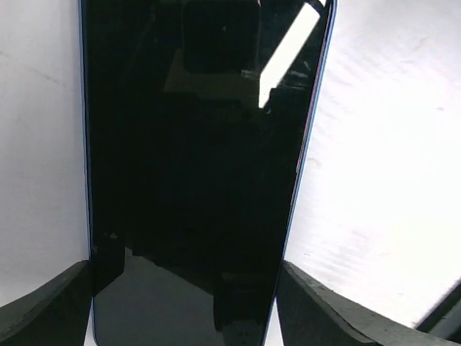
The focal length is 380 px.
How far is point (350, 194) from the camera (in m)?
0.15
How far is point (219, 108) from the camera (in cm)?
11.5
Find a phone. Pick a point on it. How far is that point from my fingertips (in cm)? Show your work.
Where the fingertips would meet: pixel (184, 270), depth ≈ 14.9 cm
Phone: pixel (202, 73), depth ≈ 11.1 cm
Ahead = object depth − fingertip depth = 11.1 − 14.9 = -3.8 cm
Right of the fingertips ≈ 0.6 cm
Down from the fingertips ≈ -6.1 cm
Distance = √(ahead² + right² + down²) = √((-3.8)² + 0.6² + (-6.1)²) = 7.2 cm
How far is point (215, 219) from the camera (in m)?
0.13
